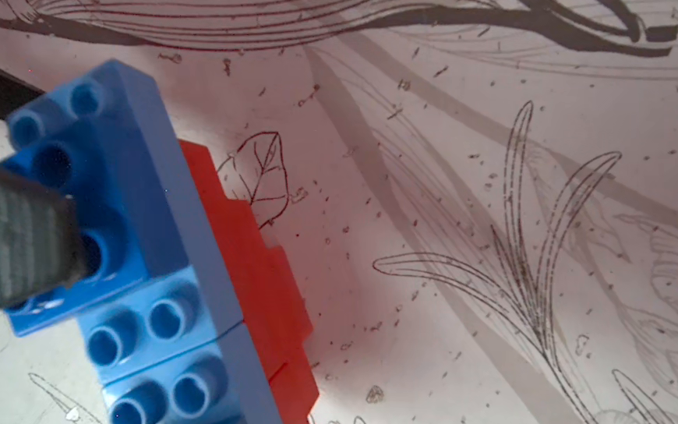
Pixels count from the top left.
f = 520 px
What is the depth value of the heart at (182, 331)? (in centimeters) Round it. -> 11 cm
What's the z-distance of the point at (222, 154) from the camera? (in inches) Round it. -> 8 in
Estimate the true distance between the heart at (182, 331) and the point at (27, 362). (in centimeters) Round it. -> 14 cm
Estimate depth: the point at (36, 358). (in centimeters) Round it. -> 20 cm
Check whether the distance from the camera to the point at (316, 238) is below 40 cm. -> yep
